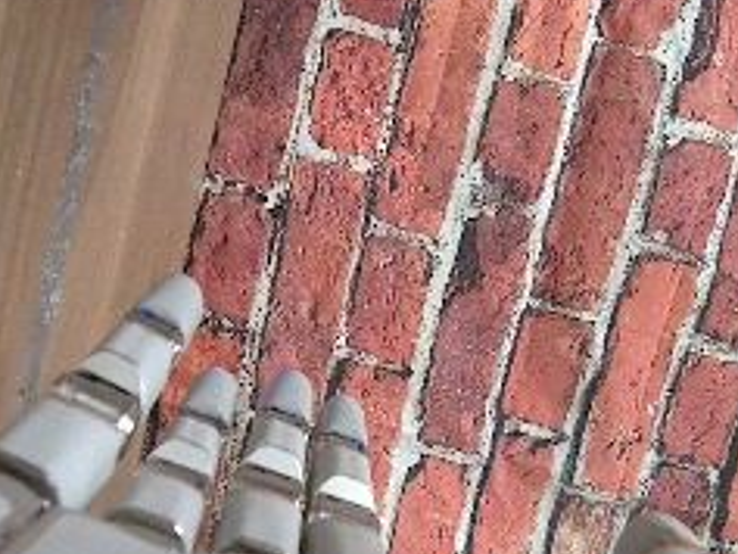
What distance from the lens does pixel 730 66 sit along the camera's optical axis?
59.7cm

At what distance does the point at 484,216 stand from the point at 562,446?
193mm

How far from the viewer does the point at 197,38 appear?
43.1 cm

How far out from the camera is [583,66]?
0.591 metres

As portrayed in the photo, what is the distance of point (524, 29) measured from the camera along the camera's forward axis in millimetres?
586

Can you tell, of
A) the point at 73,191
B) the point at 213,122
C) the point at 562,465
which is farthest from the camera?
the point at 562,465

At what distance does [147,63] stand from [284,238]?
228 millimetres

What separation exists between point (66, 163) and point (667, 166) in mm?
482

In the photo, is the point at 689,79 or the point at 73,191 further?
the point at 689,79

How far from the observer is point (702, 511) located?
589 mm

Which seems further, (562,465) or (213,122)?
(562,465)

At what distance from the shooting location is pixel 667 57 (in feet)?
1.949

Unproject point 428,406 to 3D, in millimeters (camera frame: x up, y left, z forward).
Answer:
(-102, -49, 571)

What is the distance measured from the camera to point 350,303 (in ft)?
1.853

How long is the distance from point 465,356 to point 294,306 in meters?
0.148

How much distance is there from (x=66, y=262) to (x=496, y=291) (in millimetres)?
375

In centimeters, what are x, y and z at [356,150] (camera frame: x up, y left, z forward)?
(8.8, 1.1, 56.7)

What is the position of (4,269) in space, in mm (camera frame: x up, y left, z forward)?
(1, 122, 232)

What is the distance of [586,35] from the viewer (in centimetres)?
59.1

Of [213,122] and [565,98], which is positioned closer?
[213,122]

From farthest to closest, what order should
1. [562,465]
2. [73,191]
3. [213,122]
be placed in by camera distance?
1. [562,465]
2. [213,122]
3. [73,191]

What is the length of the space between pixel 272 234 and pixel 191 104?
0.432ft

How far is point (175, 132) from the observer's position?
0.428 meters
